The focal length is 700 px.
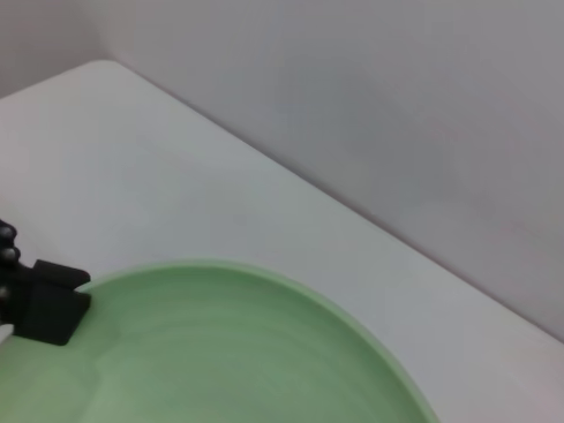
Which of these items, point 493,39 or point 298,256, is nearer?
point 493,39

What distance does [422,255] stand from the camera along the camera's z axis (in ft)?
1.707

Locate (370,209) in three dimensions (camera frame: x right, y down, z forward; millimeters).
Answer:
(70, -2, 549)

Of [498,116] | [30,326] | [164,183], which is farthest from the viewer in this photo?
[164,183]

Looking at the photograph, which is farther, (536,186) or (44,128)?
(44,128)

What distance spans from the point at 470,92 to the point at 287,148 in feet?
0.691

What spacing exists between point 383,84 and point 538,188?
120 millimetres

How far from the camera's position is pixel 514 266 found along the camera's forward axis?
46.0 cm

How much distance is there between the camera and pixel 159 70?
0.688m

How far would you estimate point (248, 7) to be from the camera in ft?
1.722

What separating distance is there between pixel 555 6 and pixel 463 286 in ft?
0.713

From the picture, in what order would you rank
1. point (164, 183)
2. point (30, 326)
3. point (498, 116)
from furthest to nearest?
point (164, 183) → point (498, 116) → point (30, 326)

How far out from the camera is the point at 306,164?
22.97 inches

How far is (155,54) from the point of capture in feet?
2.220

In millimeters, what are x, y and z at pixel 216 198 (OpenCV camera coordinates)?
(-55, -11, 582)

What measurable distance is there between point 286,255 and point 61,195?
0.205 meters

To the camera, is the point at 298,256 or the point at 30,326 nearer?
the point at 30,326

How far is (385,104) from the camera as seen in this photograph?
18.55 inches

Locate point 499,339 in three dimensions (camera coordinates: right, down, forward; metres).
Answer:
(0.142, 0.084, 0.459)

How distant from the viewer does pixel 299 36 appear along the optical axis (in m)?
0.498

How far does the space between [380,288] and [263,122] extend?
187mm

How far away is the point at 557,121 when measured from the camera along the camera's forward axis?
377mm

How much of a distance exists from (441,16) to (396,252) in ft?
0.625
